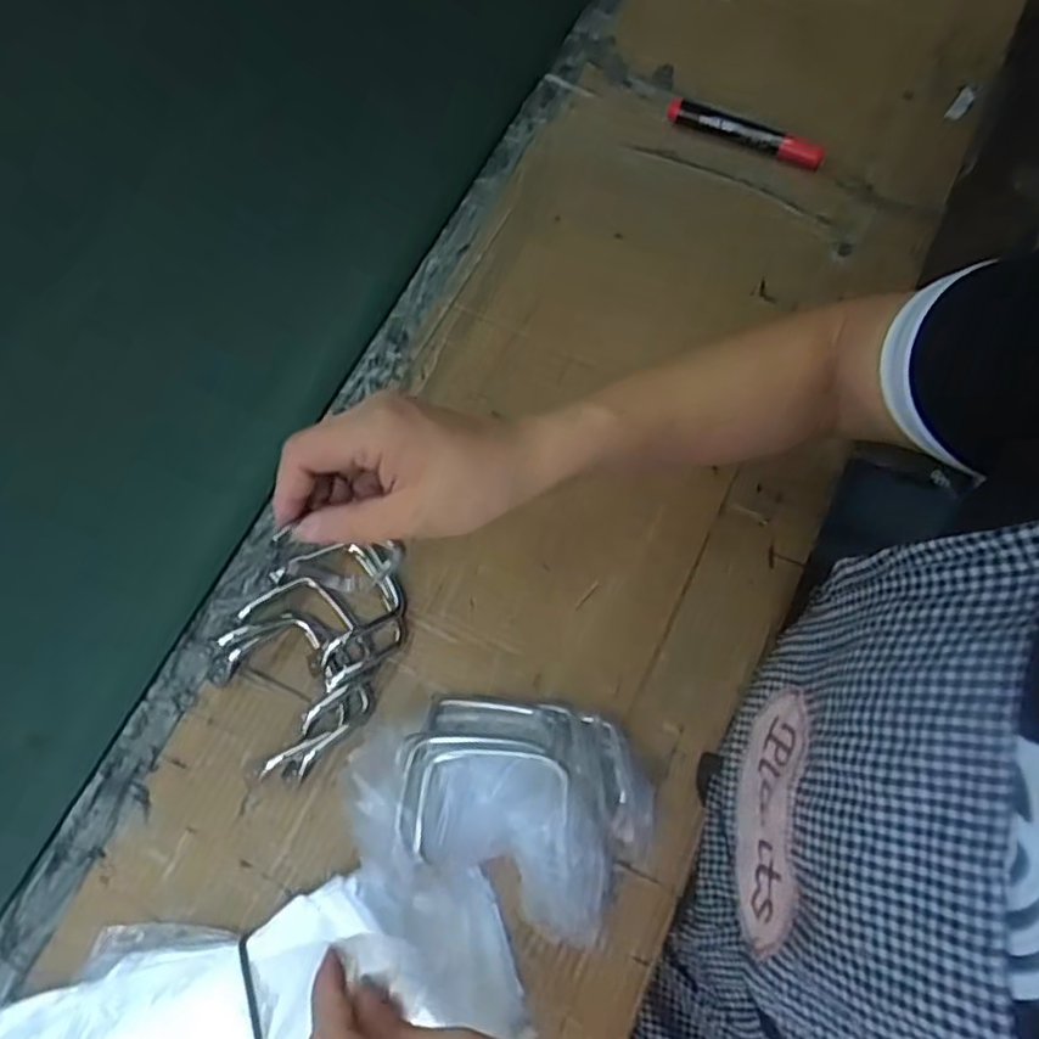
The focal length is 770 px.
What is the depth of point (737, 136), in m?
0.60
